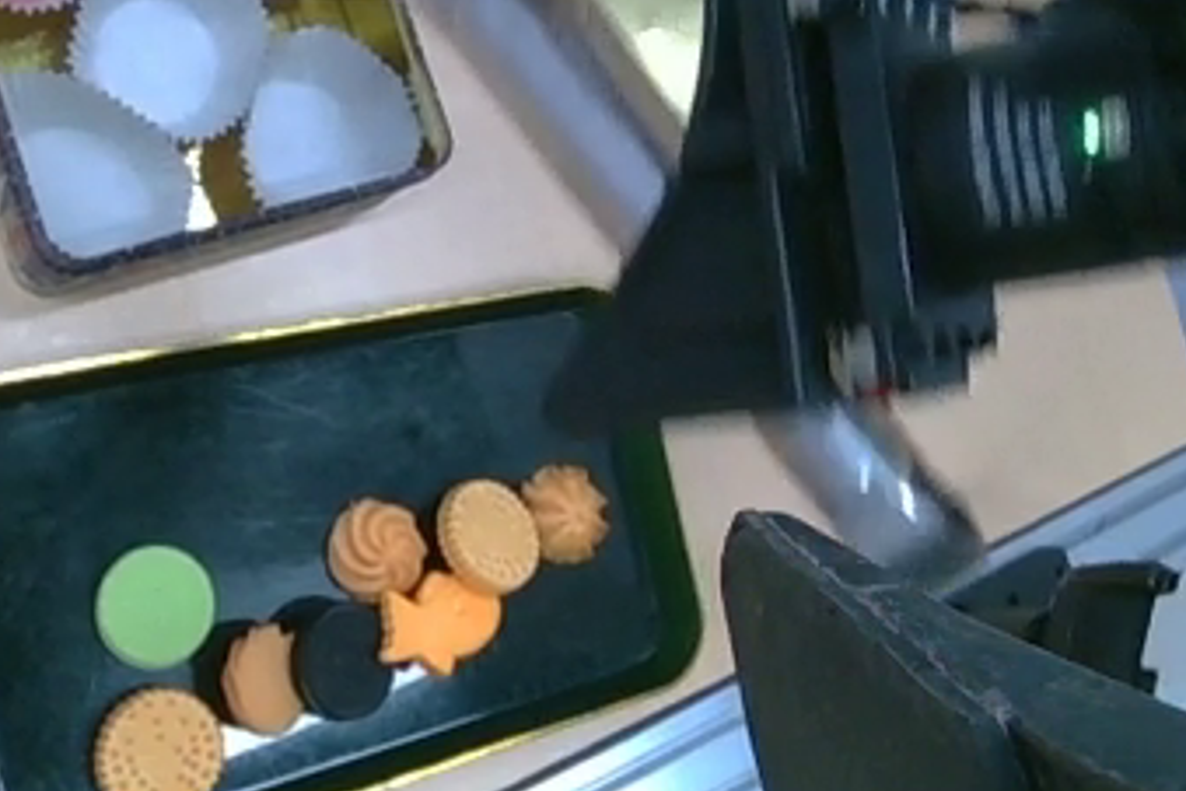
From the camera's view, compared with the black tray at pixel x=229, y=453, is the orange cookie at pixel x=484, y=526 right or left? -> right
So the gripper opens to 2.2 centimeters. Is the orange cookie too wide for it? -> yep
